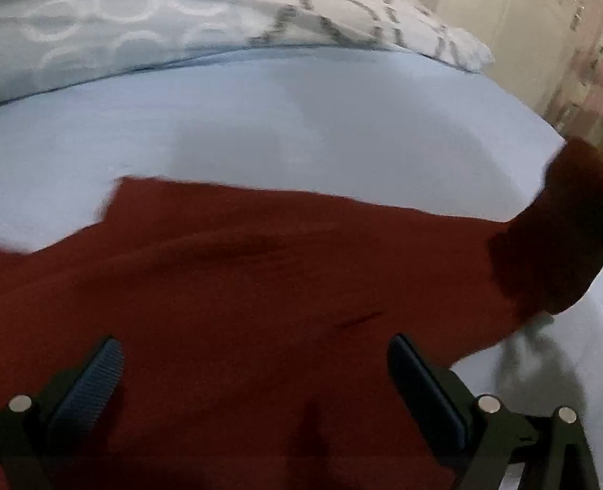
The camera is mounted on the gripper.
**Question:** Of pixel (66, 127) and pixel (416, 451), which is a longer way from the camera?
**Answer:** pixel (66, 127)

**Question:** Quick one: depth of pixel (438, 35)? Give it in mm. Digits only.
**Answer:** 587

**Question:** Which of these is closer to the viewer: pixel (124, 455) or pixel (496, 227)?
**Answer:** pixel (124, 455)

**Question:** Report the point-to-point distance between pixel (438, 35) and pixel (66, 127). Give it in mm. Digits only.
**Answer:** 735

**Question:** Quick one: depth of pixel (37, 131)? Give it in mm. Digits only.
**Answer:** 254

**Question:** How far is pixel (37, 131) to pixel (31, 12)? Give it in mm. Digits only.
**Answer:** 195

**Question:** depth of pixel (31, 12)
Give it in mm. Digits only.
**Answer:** 234

